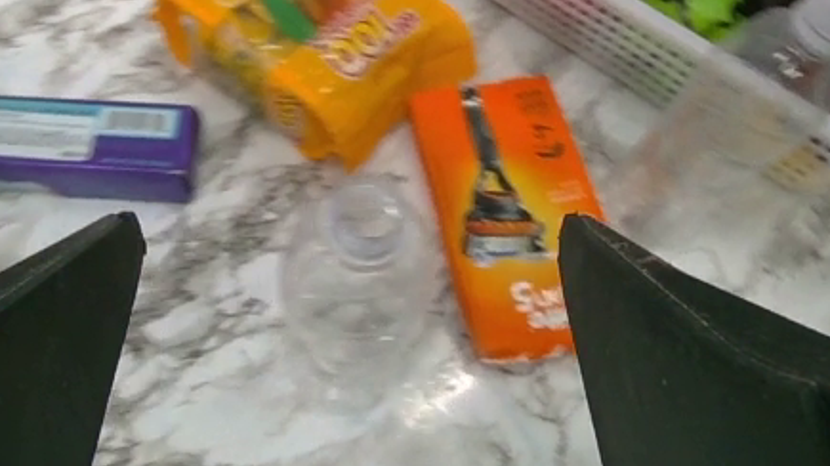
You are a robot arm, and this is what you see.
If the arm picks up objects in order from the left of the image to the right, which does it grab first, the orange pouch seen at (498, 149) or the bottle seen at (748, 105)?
the orange pouch
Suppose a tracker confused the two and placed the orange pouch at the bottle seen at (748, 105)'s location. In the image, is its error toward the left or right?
right
